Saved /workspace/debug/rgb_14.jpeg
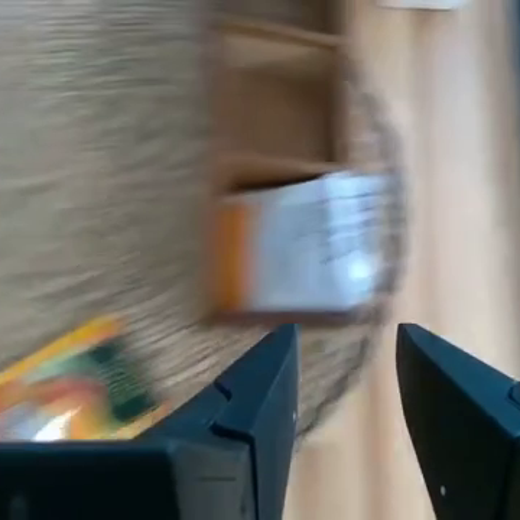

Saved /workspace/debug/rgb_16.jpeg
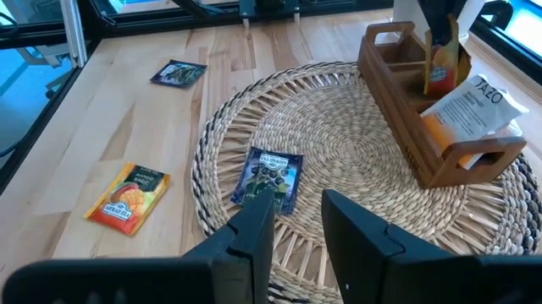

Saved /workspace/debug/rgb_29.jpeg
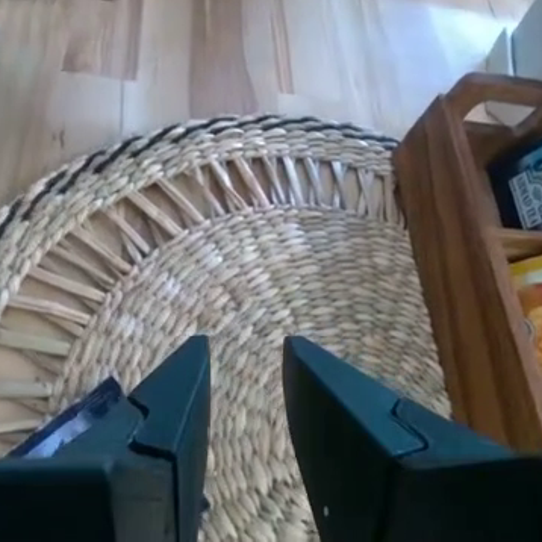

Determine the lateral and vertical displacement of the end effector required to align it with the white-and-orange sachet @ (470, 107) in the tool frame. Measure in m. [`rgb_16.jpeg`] 0.176 right / 0.004 up
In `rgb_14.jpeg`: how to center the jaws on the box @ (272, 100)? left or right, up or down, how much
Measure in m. 0.034 left / 0.047 up
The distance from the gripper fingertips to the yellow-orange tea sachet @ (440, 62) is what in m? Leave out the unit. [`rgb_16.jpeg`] 0.295
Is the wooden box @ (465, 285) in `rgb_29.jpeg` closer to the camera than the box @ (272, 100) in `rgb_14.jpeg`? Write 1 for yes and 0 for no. 1
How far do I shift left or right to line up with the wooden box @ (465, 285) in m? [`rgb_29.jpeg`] 0.106 right
